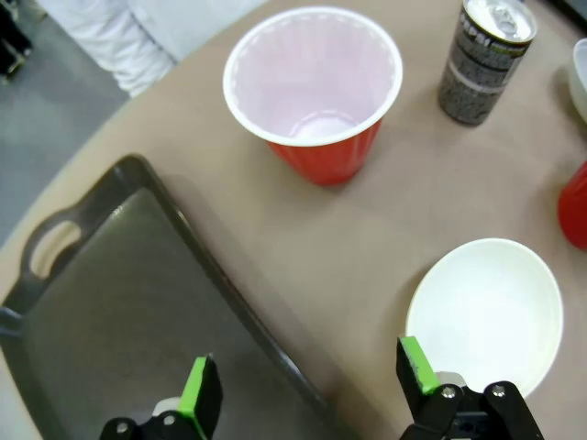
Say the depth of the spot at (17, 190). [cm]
Roughly 127.8 centimetres.
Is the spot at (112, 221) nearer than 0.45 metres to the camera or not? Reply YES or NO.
YES
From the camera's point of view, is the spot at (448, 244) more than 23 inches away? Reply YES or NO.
NO
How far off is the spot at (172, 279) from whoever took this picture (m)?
It's 0.239 metres away.
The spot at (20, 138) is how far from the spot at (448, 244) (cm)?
Best guess: 198.1 centimetres.
